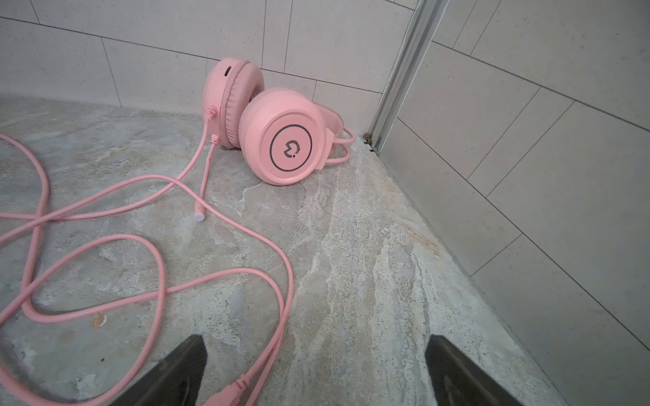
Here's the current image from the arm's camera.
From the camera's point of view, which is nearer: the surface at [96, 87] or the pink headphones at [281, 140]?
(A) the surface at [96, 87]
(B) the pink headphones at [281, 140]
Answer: B
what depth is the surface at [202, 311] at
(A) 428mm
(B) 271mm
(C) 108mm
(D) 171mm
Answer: D
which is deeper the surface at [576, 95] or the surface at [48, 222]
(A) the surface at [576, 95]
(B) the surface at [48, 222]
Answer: A
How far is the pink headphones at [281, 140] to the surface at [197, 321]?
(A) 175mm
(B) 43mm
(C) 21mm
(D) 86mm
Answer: A
